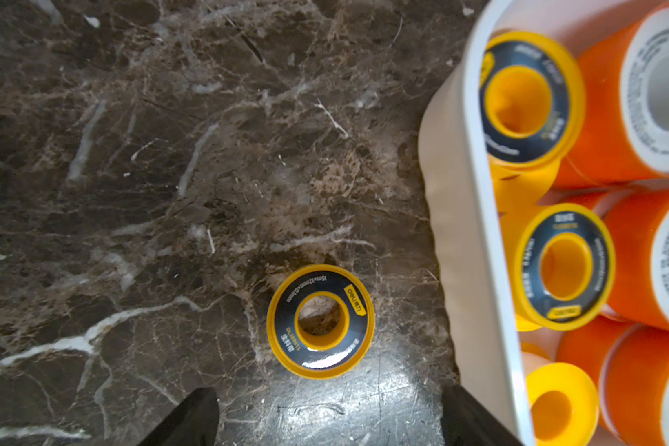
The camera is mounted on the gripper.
If I poke the right side of the yellow spool @ (x=560, y=388), as seen in the image, does it move closer to the sealing tape spool @ (x=318, y=358)?
yes
Approaching the yellow spool @ (x=560, y=388) to sweep it over to the sealing tape spool @ (x=318, y=358): come at it from the right or left, in camera terms?
right
